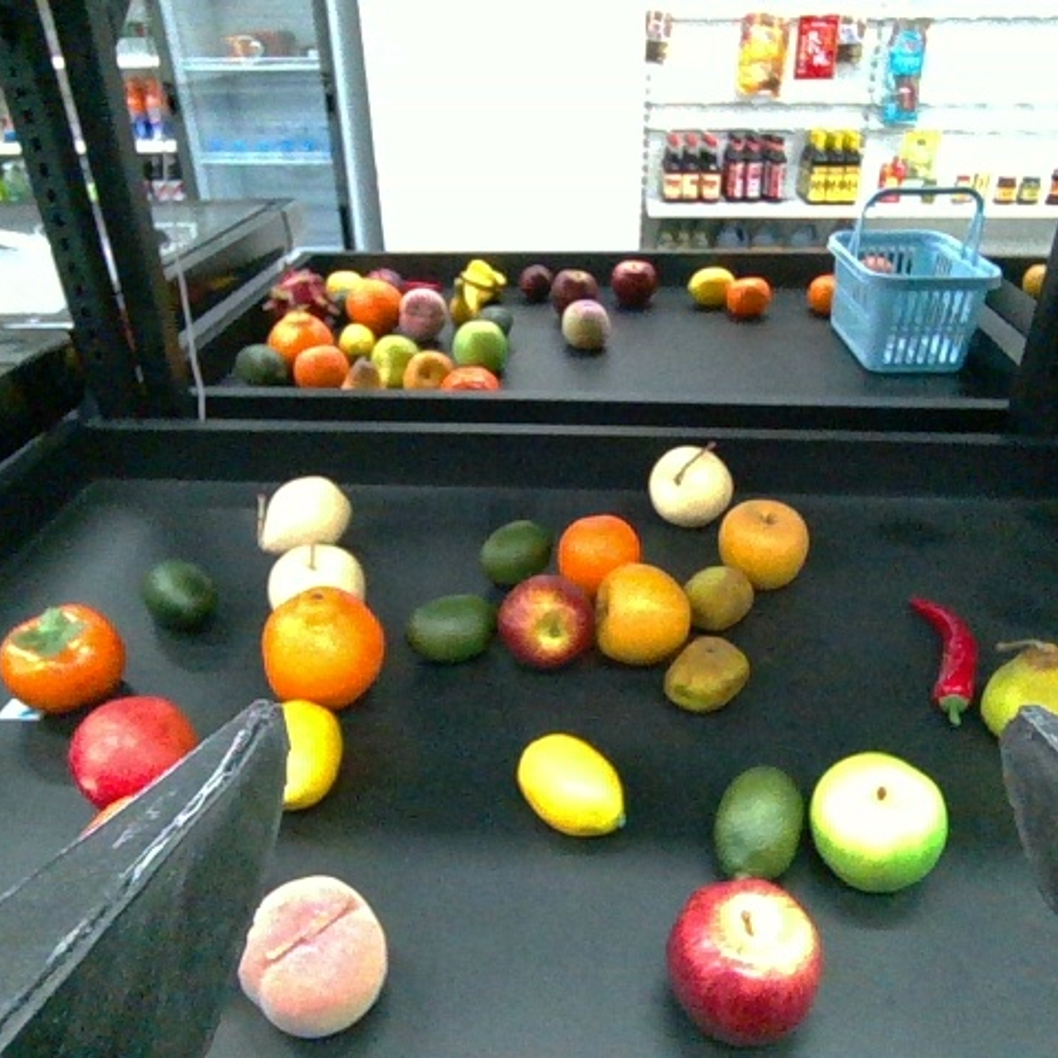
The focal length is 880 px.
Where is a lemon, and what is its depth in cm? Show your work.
Pixel: (571, 787)
Opposite edges: (529, 745), (616, 832)
Span in the image = sqrt((616 - 529)^2 + (832 - 745)^2) = 123 px
Physical span: about 8.8 cm
Depth = focal length * physical span / span in the image = 880 * 8.8 / 123 = 63.0 cm
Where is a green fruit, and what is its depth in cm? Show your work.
Pixel: (759, 821)
Opposite edges: (715, 822), (803, 822)
Span in the image = 803 - 715 = 88 px
Physical span: about 5.8 cm
Depth = focal length * physical span / span in the image = 880 * 5.8 / 88 = 58.0 cm
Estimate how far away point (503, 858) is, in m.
0.596
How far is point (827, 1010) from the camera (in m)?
0.496
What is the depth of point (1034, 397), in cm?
101.1
